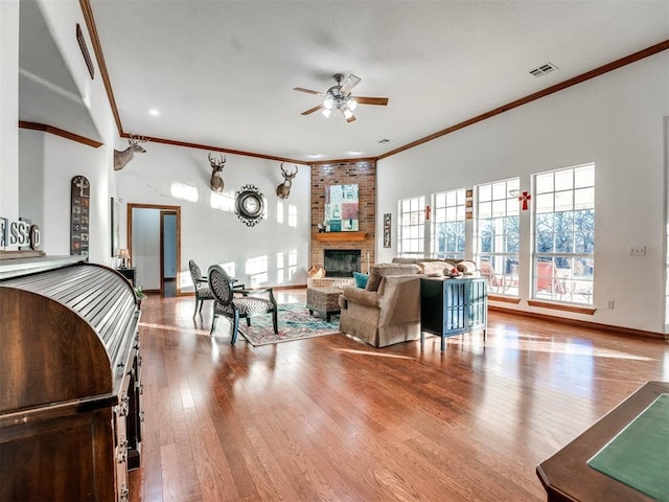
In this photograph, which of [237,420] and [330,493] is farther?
[237,420]

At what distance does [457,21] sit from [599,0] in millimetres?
1280

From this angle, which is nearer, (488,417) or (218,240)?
(488,417)

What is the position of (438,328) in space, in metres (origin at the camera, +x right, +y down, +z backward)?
(1.16, 0.87, -3.59)

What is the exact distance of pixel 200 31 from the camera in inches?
139

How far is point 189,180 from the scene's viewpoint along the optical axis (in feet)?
24.1

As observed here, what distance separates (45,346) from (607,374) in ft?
12.5

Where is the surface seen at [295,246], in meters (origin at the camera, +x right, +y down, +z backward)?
(-1.06, -0.13, -8.76)

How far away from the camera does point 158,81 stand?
4.54 meters

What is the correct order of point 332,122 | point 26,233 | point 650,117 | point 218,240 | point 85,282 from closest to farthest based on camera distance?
point 85,282, point 26,233, point 650,117, point 332,122, point 218,240

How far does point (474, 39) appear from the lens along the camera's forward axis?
3.64 metres

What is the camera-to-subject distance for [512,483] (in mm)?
1543

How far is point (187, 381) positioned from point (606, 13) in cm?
532

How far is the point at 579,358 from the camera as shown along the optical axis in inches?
129

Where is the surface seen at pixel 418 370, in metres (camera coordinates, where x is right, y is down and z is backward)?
(0.77, 1.09, -2.95)

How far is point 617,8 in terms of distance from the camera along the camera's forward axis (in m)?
3.20

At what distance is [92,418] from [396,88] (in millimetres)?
5142

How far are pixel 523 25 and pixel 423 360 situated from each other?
12.0 feet

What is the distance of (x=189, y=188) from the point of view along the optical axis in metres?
7.34

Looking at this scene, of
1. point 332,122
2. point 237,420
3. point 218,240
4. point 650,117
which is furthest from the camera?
point 218,240

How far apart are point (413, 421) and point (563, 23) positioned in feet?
13.7

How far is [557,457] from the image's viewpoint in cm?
64

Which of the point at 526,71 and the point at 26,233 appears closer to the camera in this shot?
the point at 26,233
